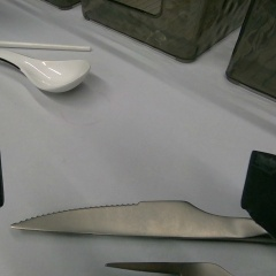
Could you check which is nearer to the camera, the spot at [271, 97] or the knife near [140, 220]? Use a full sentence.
Of the spot at [271, 97] and the knife near [140, 220], the camera is closer to the knife near [140, 220].
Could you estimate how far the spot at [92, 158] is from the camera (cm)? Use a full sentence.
Seen from the camera, the spot at [92, 158] lies at a depth of 16.3 centimetres.
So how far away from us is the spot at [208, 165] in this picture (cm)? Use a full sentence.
The picture puts the spot at [208, 165] at a depth of 16.3 centimetres.
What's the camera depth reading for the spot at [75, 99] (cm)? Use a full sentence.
The spot at [75, 99] sits 19.8 centimetres from the camera.
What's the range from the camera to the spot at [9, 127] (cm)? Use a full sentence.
From where the picture was taken, the spot at [9, 127] is about 17.8 centimetres away.
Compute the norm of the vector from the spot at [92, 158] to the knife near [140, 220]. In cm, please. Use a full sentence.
The knife near [140, 220] lies at a distance from the spot at [92, 158] of about 5.1 centimetres.
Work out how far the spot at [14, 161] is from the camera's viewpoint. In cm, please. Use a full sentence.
The estimated depth of the spot at [14, 161] from the camera is 15.8 centimetres.
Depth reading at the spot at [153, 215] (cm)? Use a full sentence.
The picture puts the spot at [153, 215] at a depth of 13.9 centimetres.
